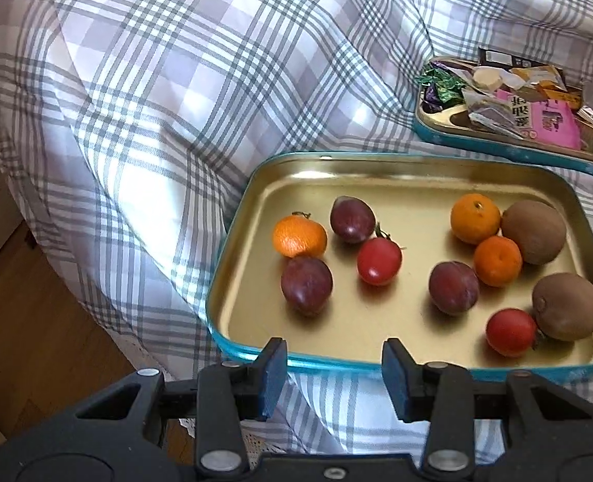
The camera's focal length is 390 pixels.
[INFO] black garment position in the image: Not in this picture.
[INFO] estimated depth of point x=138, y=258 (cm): 30.7
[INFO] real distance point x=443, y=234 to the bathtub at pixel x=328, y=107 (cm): No bathtub in view.
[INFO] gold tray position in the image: x=333, y=158
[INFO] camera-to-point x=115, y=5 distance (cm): 24.1
